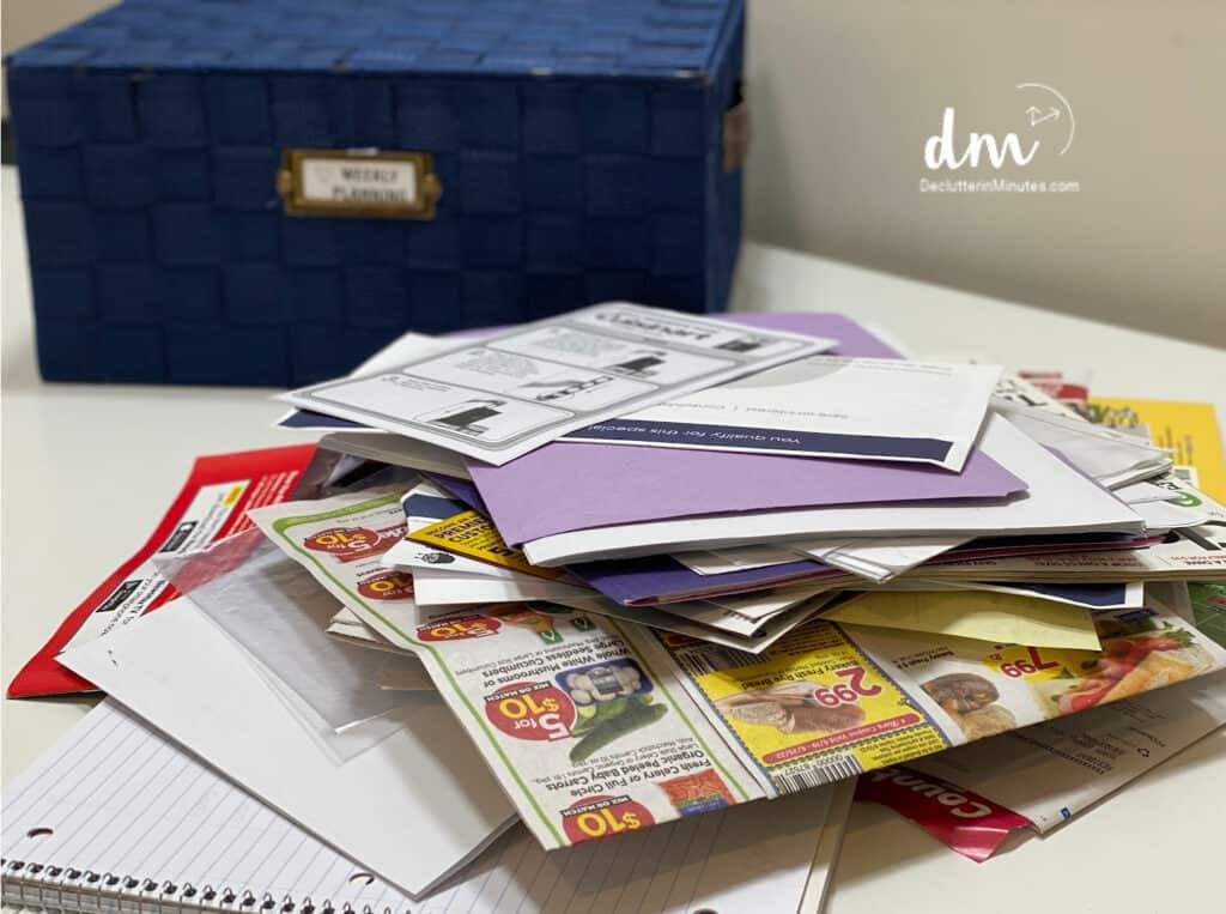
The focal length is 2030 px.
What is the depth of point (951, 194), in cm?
126.6
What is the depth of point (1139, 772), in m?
0.738
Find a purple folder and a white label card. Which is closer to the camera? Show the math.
Purple folder: pixel (714, 476), depth ~ 76.3 cm
White label card: pixel (359, 181), depth ~ 103.8 cm
Depths: 76.3 < 103.8
Closer: purple folder
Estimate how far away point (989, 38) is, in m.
1.217
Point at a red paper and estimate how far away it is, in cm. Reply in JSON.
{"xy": [173, 536], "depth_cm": 89.0}
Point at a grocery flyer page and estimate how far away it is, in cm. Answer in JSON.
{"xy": [532, 690], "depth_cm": 70.2}
